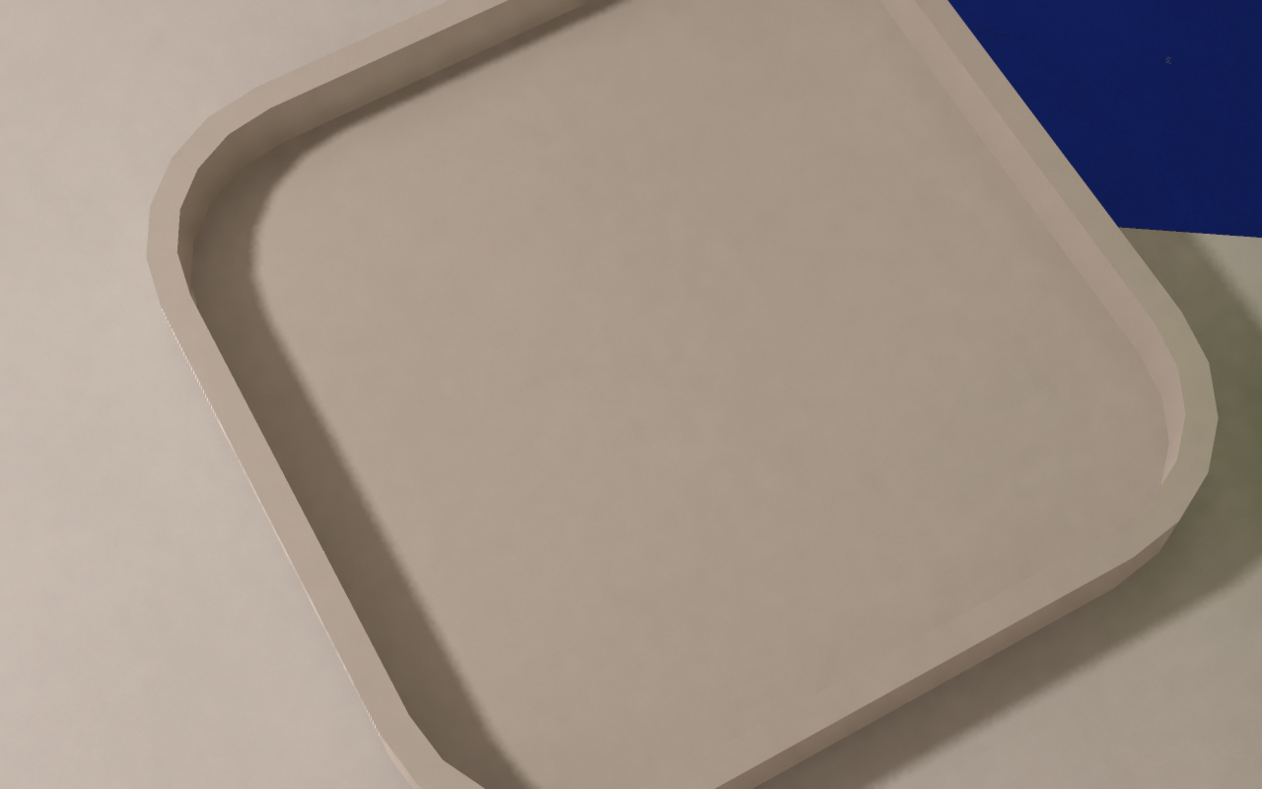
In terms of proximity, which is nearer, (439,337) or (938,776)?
(938,776)

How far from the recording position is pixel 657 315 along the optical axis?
1.340 ft

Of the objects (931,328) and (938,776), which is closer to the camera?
(938,776)

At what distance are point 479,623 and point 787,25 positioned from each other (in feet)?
0.484

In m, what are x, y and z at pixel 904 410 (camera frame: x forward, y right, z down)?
(0.399, 0.053, 0.003)

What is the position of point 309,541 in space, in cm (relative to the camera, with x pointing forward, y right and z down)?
(37.4, -5.9, 2.7)

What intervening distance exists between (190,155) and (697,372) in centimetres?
11.0

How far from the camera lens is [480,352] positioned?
1.330 ft

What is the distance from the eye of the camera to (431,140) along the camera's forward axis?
0.426 metres

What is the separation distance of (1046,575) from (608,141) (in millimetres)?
129

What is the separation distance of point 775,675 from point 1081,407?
3.21 inches

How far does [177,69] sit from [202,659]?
0.132m

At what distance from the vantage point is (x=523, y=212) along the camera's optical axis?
0.419 meters

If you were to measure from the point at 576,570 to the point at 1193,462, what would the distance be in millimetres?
117

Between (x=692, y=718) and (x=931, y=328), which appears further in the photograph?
(x=931, y=328)

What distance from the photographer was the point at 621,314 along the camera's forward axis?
40.9 cm

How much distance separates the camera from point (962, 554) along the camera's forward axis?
38.7 centimetres

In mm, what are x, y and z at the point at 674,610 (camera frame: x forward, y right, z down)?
(382, 8, 40)

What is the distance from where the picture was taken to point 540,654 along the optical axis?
0.379 meters

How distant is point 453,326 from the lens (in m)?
0.408

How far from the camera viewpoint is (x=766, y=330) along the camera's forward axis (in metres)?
0.407
